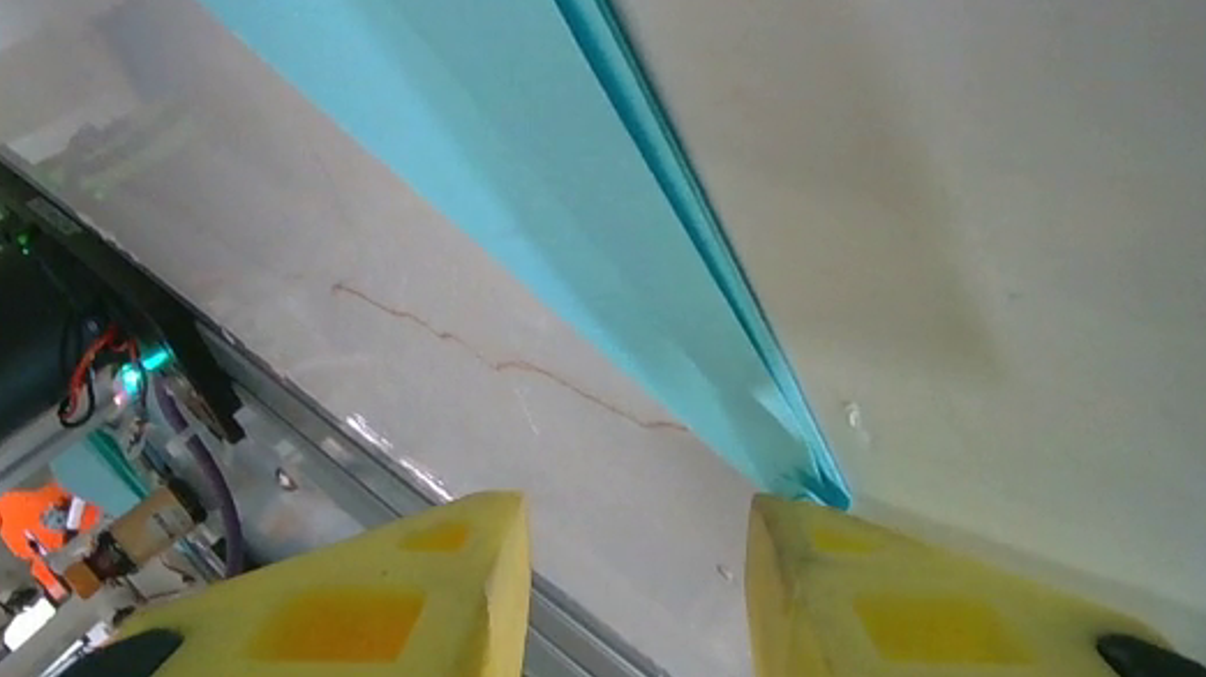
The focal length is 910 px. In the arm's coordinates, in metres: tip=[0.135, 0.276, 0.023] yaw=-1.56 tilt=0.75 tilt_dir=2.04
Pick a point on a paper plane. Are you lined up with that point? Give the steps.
Paper plane: pixel (356, 3)
Going straight down, the gripper lands at: (721, 442)
Error right in the picture ≈ -0.053 m
Error up in the picture ≈ 0.036 m
Picture right, in the arm's axes = (cos(yaw), sin(yaw)) = (cos(-1.56), sin(-1.56)) = (0.011, -1.000)
Picture up, in the arm's axes = (-sin(yaw), cos(yaw)) = (1.000, 0.011)
Move = error right × picture right + error up × picture up = -0.053 × (0.011, -1.000) + 0.036 × (1.000, 0.011) = (0.035, 0.053) m
New position = tip + move = (0.135, 0.276) + (0.035, 0.053) = (0.170, 0.329) m
Distance to move = √(0.035² + 0.053²) = 0.064 m
Lined up (within 0.02 m)? 0.064 ≥ 0.02, so no
